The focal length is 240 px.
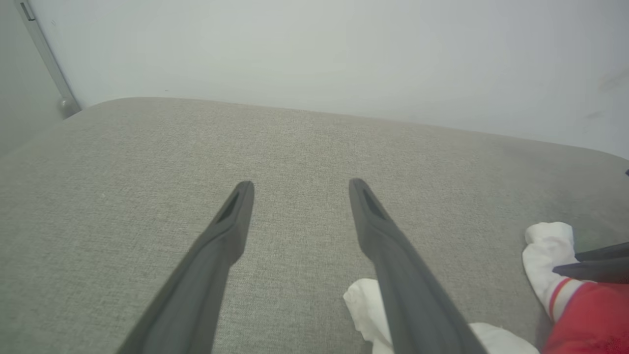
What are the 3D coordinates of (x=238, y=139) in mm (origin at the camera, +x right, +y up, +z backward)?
(-101, 40, -329)

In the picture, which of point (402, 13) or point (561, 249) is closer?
point (561, 249)

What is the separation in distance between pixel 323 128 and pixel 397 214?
0.19 m

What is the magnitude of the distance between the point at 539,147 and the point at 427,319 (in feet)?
1.76

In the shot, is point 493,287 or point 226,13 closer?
point 493,287

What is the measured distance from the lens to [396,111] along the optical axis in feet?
2.03

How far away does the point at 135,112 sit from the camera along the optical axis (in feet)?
1.25

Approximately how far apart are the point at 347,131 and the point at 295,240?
0.724 ft

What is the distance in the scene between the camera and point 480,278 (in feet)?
0.66

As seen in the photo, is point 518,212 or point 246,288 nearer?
point 246,288

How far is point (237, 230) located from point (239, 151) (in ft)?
0.79

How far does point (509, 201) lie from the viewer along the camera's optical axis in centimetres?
28.1

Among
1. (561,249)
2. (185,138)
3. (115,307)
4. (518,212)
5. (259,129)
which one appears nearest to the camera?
(115,307)

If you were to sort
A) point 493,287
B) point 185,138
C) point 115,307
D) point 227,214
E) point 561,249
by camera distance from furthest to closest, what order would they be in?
point 185,138
point 561,249
point 493,287
point 115,307
point 227,214

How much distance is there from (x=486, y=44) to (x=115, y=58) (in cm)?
86.3

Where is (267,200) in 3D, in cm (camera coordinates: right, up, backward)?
(-4.6, -3.3, -24.4)

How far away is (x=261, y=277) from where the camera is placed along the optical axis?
0.19 metres

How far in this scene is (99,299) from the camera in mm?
165

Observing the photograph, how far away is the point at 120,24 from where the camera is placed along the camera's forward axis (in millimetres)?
521

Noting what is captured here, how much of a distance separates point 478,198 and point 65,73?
94.5 cm

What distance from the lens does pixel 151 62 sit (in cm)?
57.1

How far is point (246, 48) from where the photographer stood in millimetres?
543

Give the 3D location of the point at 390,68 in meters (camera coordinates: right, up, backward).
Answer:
(0.181, 0.232, -0.554)
